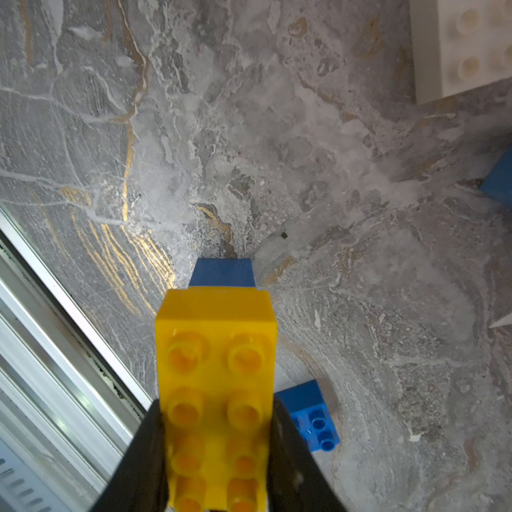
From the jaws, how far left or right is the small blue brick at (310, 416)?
5.5 centimeters right.
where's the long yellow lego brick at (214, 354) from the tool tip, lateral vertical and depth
0.2 centimeters left, 3.4 centimeters up and 0.9 centimeters back.
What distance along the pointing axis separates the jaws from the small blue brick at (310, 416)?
5.3 centimeters.
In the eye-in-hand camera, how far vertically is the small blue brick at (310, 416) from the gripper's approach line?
7.4 centimeters down.
